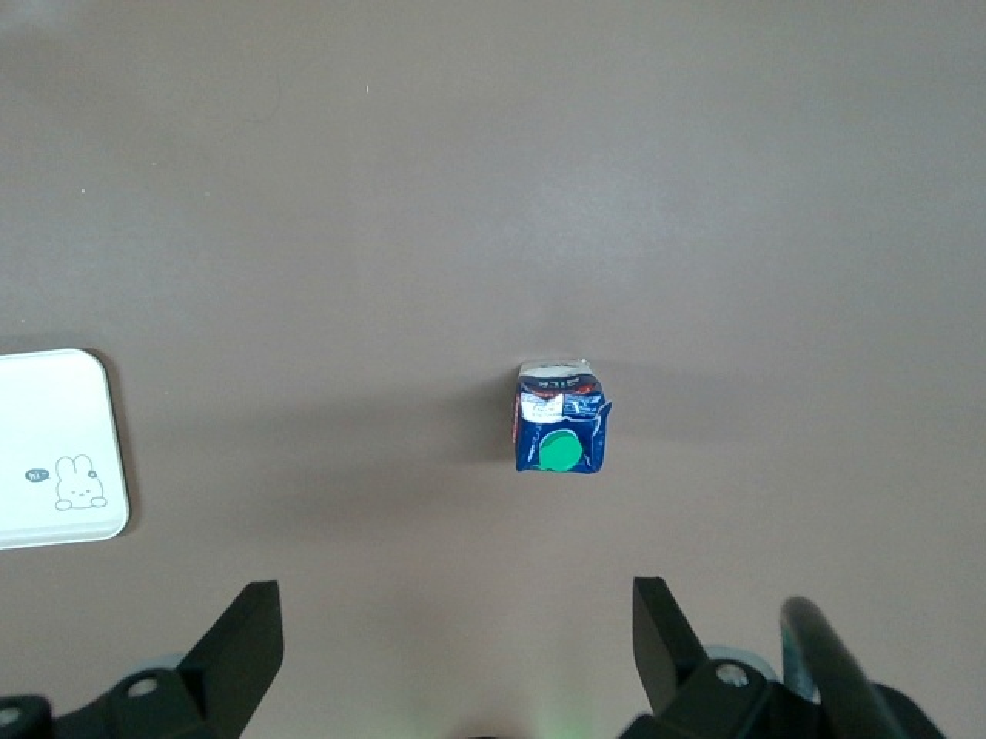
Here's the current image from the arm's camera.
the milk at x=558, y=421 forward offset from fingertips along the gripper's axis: 29.5 centimetres
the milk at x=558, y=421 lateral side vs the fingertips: right
